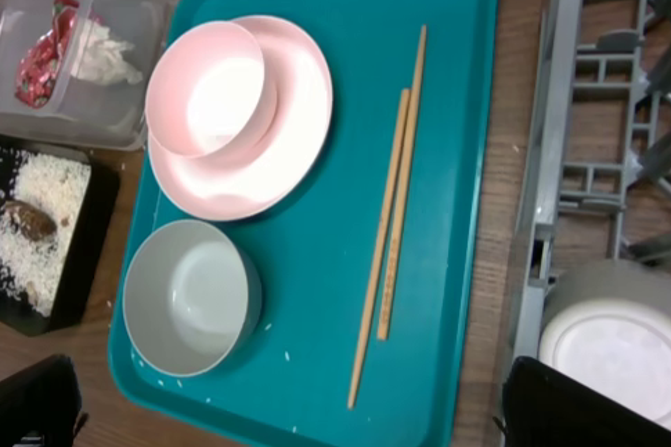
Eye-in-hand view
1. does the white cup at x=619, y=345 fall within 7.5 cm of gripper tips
No.
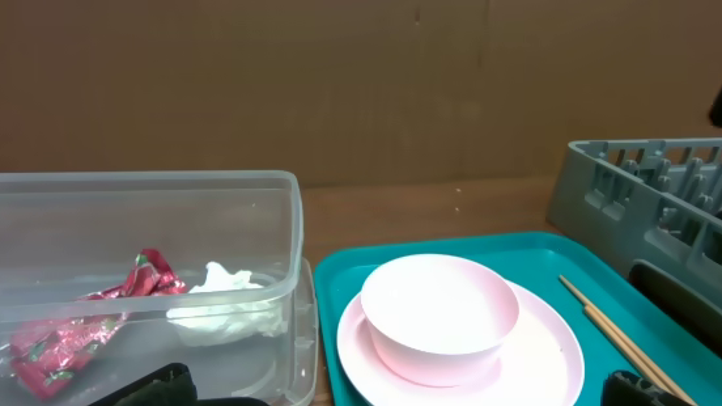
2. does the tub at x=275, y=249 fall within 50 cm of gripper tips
Yes.
